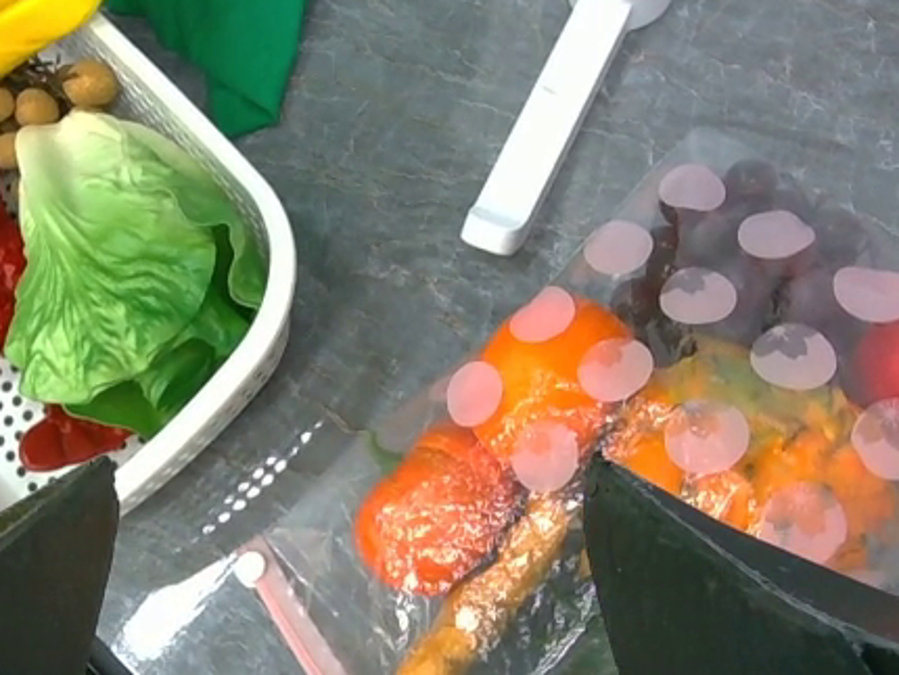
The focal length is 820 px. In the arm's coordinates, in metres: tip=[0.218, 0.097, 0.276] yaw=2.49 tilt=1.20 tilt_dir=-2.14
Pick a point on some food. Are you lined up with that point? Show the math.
Food: at (431, 521)
Going straight down, the gripper lands at: (442, 564)
Offset right in the image ~ -0.003 m
Offset up in the image ~ 0.018 m
Image right, in the arm's axes = (cos(yaw), sin(yaw)) = (cos(2.49), sin(2.49)) = (-0.795, 0.606)
Image up, in the arm's axes = (-sin(yaw), cos(yaw)) = (-0.606, -0.795)
Move = offset right * image right + offset up * image up = -0.003 * (-0.795, 0.606) + 0.018 * (-0.606, -0.795) = (-0.009, -0.016) m
Target = tip + move = (0.218, 0.097) + (-0.009, -0.016) = (0.209, 0.081) m
Distance to move = sqrt((-0.009)**2 + (-0.016)**2) = 0.018 m
Lined up (within 0.02 m)? 0.018 < 0.02, so yes
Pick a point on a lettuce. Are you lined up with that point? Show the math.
Lettuce: at (143, 283)
Going straight down, the gripper lands at: (442, 564)
Offset right in the image ~ -0.125 m
Offset up in the image ~ 0.122 m
Image right, in the arm's axes = (cos(yaw), sin(yaw)) = (cos(2.49), sin(2.49)) = (-0.795, 0.606)
Image up, in the arm's axes = (-sin(yaw), cos(yaw)) = (-0.606, -0.795)
Move = offset right * image right + offset up * image up = -0.125 * (-0.795, 0.606) + 0.122 * (-0.606, -0.795) = (0.025, -0.173) m
Target = tip + move = (0.218, 0.097) + (0.025, -0.173) = (0.243, -0.076) m
Distance to move = sqrt(0.025**2 + (-0.173)**2) = 0.175 m
Lined up (within 0.02 m)? 0.175 >= 0.02, so no
